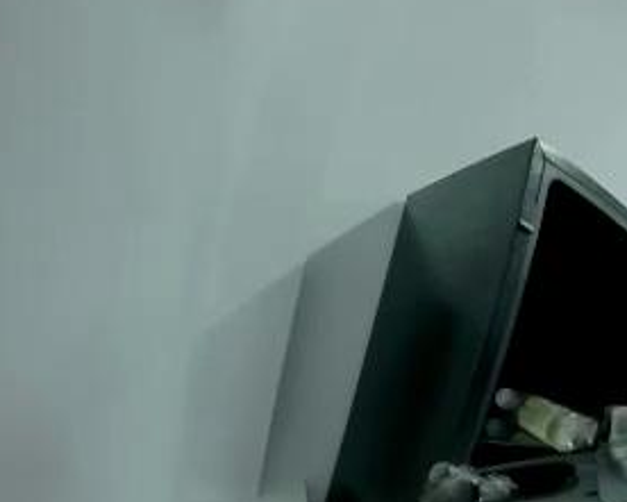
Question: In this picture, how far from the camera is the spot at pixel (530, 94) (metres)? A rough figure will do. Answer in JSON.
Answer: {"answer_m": 0.80}

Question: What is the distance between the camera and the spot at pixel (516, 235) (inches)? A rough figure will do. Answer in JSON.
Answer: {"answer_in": 14}

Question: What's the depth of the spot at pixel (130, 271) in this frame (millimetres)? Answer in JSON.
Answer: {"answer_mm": 538}

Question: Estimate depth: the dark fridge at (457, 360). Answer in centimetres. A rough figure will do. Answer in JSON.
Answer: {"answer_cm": 38}

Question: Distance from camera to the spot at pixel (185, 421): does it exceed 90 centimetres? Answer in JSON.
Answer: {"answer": false}

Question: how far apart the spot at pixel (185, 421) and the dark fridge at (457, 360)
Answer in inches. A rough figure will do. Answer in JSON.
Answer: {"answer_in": 18}

